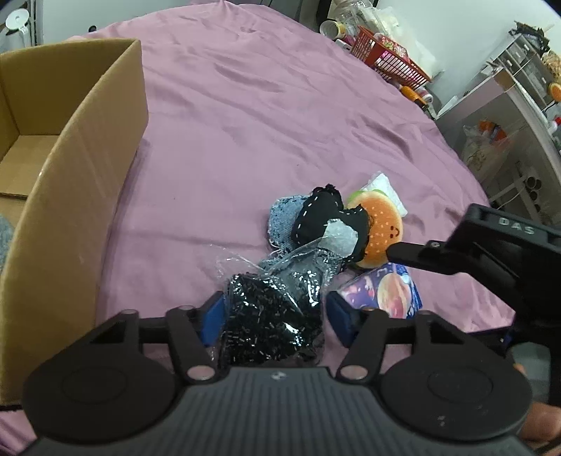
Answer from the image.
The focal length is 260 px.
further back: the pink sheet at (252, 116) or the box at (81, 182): The pink sheet.
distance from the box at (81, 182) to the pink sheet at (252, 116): 18.8 centimetres.
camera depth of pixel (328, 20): 53.3 centimetres.
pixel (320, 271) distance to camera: 15.2 centimetres.
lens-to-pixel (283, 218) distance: 17.5 centimetres.
